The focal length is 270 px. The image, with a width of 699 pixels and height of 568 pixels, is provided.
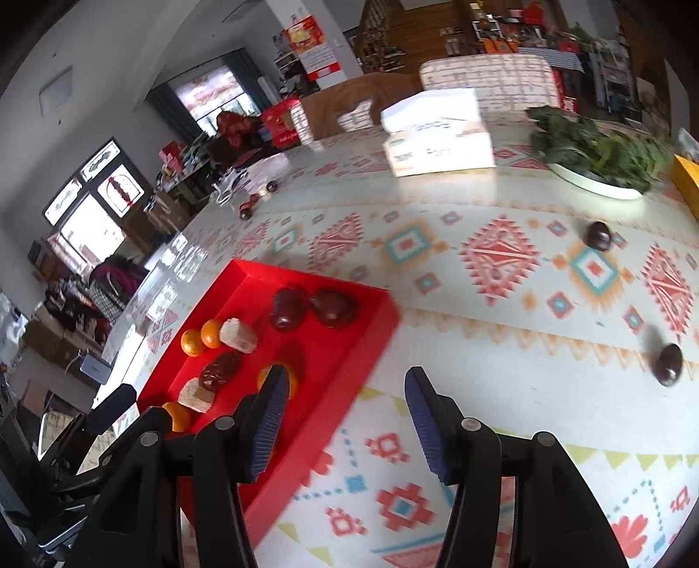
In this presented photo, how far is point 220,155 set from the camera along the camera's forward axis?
285.9 cm

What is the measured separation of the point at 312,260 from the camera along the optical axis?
306mm

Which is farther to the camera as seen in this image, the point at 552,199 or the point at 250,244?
the point at 250,244

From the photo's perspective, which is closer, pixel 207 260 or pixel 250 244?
pixel 250 244

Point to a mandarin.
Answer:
(294, 379)

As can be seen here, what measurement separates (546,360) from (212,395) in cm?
28.6

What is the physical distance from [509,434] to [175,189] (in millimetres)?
4817

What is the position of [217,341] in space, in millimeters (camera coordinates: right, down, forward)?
(-138, 43, 266)

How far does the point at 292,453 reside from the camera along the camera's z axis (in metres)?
0.140

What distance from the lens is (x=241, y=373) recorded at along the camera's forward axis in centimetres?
24.1

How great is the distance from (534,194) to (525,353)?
19.1 centimetres

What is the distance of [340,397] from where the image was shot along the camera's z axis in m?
0.166

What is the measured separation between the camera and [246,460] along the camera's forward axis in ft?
0.211

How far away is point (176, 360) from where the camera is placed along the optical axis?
0.284 metres

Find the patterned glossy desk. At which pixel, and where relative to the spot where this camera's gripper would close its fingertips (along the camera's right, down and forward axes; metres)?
(503, 306), offset (0.116, -0.033, 0.045)

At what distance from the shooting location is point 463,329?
180mm

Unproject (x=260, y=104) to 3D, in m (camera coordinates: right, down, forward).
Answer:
(-2.064, -4.798, 5.004)

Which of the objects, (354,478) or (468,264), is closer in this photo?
(354,478)

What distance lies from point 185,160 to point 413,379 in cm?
433.6
